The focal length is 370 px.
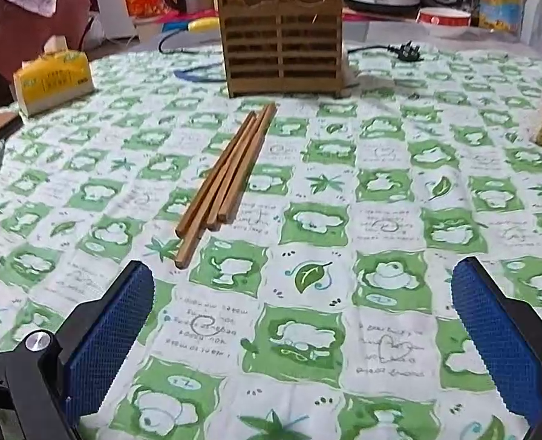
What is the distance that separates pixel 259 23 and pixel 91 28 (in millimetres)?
2722

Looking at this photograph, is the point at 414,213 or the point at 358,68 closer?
the point at 414,213

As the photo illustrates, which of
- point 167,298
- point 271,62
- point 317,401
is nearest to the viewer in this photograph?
point 317,401

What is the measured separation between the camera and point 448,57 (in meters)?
0.519

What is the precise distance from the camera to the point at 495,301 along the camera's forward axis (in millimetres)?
83

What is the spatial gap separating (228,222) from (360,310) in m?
0.111

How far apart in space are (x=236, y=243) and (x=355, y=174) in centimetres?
11.3

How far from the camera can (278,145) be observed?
334 mm

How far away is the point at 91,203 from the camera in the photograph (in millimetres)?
280

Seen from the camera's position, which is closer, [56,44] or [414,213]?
[414,213]

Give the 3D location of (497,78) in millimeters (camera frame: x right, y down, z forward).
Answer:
(333, -199, 444)

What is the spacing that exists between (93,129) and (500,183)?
1.389ft

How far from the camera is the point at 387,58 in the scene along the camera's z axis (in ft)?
1.744

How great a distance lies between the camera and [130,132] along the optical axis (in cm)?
37.9

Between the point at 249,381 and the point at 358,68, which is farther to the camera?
the point at 358,68

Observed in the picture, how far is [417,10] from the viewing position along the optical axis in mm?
844

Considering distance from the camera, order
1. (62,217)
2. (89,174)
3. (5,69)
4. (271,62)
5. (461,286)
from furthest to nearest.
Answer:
(5,69)
(271,62)
(89,174)
(62,217)
(461,286)

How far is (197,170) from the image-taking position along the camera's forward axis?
310 millimetres

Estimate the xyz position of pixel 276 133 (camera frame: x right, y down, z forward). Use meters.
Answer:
(0.005, -0.084, 0.355)

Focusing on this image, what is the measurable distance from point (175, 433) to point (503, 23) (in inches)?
36.09

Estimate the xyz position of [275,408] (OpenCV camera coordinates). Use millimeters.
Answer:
(0, 83, 148)

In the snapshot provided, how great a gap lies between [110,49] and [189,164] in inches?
102.33

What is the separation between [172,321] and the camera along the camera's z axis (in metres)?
0.188
